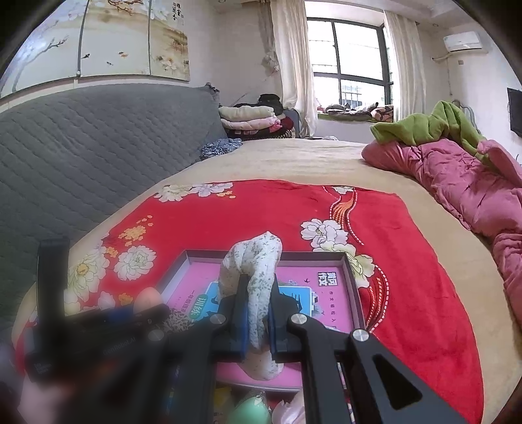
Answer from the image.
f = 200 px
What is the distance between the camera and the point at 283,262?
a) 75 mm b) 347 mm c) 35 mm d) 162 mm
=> b
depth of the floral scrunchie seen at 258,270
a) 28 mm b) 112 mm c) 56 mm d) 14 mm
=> b
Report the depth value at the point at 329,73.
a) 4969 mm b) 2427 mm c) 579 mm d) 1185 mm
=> b
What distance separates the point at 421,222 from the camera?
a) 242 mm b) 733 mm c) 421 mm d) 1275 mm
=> c
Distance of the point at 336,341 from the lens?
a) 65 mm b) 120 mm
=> a
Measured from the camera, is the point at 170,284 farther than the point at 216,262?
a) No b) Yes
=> a
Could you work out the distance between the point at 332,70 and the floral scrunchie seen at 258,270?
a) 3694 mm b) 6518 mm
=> a
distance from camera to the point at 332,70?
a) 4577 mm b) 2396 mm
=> b
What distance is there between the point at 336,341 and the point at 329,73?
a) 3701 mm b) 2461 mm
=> a
